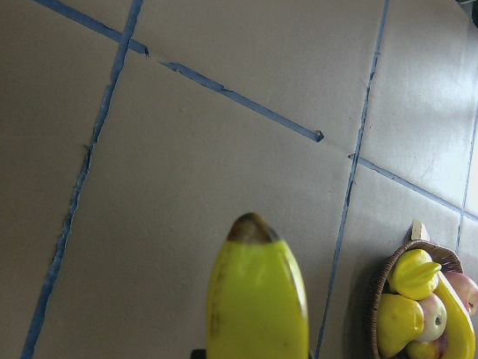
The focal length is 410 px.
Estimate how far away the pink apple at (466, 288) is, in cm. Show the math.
Actual size ≈ 6.6 cm
Edges: (456, 272), (477, 305)
Size in pixels = √((477 − 456)² + (305 − 272)²) = 39 px
Depth = focal length × actual size / size in pixels = 410 × 6.6 / 39 = 69.4 cm
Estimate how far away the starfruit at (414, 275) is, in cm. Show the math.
Actual size ≈ 7.3 cm
Edges: (396, 264), (435, 287)
Size in pixels = √((435 − 396)² + (287 − 264)²) = 45 px
Depth = focal length × actual size / size in pixels = 410 × 7.3 / 45 = 66.5 cm
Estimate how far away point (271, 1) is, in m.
0.510
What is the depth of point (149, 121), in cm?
41.0
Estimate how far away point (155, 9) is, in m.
0.412
